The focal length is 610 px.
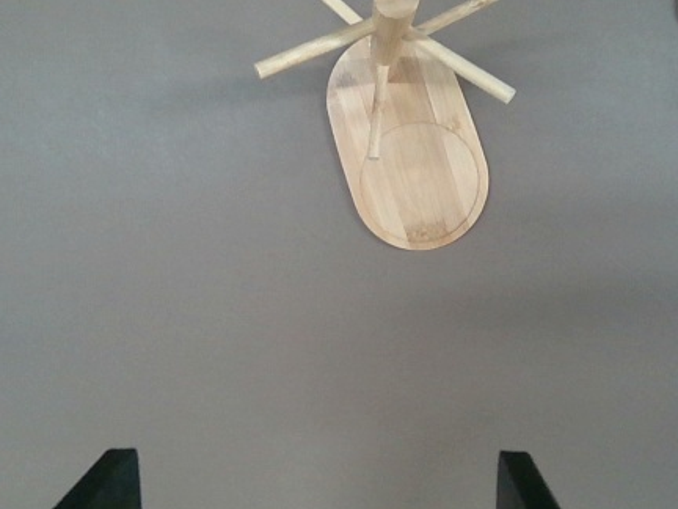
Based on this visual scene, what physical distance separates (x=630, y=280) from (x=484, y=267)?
0.15m

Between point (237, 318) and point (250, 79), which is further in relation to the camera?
point (237, 318)

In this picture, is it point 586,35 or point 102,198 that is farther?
point 102,198

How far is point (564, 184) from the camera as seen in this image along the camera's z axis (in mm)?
616

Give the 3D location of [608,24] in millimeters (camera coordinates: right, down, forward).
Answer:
(266, -227, 590)

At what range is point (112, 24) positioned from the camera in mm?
606

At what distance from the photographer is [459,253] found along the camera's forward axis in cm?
63.1

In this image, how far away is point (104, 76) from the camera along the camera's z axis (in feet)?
2.02

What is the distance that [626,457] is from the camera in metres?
0.66

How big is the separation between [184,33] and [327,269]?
275 mm

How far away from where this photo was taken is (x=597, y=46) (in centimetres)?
59.3

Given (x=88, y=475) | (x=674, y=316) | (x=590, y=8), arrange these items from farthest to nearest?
(x=674, y=316)
(x=590, y=8)
(x=88, y=475)

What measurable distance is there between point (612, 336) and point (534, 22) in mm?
335

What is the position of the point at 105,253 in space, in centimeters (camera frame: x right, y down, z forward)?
(-24.4, -0.1, 64.4)

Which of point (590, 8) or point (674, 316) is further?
point (674, 316)

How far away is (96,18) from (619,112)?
0.53 m

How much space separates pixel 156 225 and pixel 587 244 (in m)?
0.45

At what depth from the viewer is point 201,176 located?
628 mm

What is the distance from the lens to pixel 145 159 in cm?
62.6

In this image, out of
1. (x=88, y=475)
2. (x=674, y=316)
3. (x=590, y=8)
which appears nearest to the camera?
(x=88, y=475)

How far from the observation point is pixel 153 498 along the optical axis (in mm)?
689

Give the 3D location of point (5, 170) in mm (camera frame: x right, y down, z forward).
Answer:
(-343, -87, 633)

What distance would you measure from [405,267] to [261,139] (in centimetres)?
19.8
